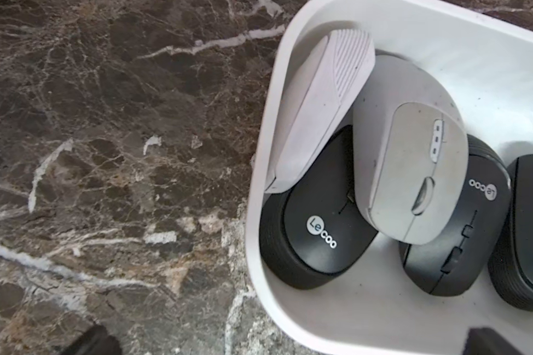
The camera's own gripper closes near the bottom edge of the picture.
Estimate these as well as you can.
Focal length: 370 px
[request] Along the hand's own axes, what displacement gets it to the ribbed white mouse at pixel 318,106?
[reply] Right: 1.3 centimetres; up: 2.2 centimetres; forward: 9.9 centimetres
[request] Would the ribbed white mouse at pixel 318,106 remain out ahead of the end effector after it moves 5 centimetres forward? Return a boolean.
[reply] True
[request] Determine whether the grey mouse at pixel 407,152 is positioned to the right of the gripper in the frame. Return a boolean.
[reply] True
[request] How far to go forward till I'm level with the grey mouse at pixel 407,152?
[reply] Approx. 10.1 centimetres
